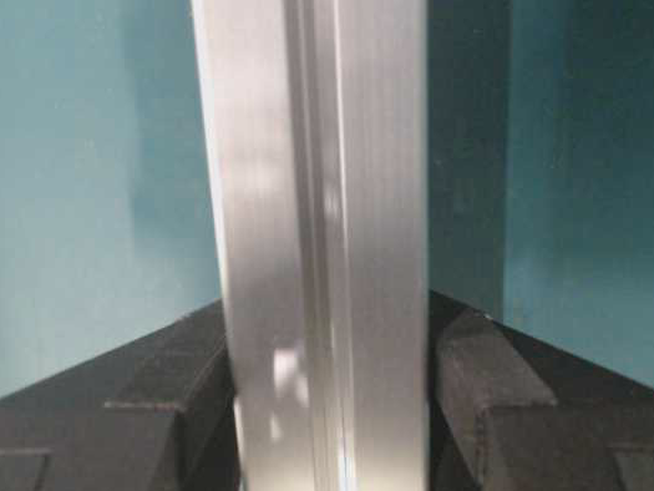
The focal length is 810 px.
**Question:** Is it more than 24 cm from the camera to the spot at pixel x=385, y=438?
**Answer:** nope

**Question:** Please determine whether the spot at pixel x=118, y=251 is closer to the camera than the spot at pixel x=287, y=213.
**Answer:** nope

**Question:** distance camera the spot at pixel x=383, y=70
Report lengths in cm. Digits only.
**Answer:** 10.3

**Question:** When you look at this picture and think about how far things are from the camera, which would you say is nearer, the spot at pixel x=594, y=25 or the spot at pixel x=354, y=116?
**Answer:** spot at pixel x=354, y=116

